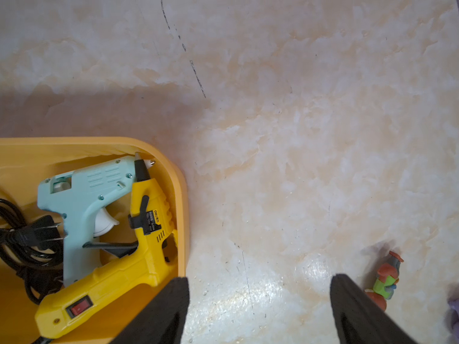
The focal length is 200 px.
[request] Which way must the camera pan, left or right, for the yellow glue gun located at <66, 309> to leave the frame without ever passing the middle?
[reply] right
[request] Suppose the yellow glue gun located at <66, 309> moved straight down the image without any sideways drift. Would it end up in the right half of the frame?
[reply] no
[request] Drag the pale blue glue gun located at <78, 193> horizontally toward the nearest side edge of the frame. Which of its sides is at the back, right or left?
[reply] right
